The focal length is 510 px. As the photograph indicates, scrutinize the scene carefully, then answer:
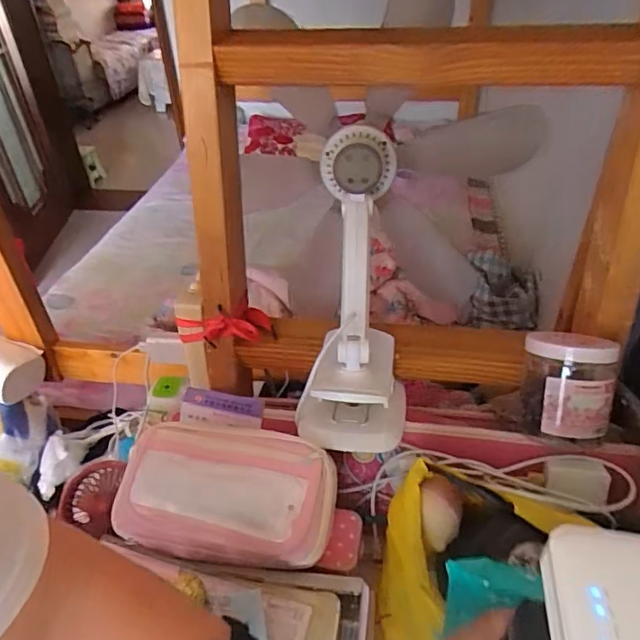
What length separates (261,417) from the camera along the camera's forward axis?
1.823ft

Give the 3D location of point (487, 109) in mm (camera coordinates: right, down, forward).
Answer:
(194, -243, 601)

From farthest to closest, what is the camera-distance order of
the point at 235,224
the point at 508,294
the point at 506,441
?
1. the point at 508,294
2. the point at 235,224
3. the point at 506,441

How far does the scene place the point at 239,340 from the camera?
591mm

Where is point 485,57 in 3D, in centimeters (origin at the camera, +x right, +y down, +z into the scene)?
(14.5, -22.9, 45.6)

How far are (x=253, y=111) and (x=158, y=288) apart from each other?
142.0 centimetres

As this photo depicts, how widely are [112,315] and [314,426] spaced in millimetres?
991

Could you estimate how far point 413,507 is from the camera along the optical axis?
1.474 feet

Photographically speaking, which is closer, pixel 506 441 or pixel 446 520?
pixel 446 520

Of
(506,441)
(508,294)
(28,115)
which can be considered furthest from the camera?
(28,115)

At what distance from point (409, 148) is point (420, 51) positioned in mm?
216

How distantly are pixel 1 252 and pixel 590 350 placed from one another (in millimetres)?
822

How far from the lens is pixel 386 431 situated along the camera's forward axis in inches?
20.03

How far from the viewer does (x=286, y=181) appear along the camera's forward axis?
2.141 feet

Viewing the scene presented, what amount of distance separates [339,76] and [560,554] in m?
0.425

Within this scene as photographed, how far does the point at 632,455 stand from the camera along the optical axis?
0.497 meters

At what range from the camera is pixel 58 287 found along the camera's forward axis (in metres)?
1.443

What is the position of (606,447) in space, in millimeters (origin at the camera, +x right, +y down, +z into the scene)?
(282, 126, 504)

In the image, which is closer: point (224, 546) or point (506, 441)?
point (224, 546)

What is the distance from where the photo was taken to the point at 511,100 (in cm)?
58.8

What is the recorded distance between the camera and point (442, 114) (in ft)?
2.004

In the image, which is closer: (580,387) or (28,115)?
(580,387)

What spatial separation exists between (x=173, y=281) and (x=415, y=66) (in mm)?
1161
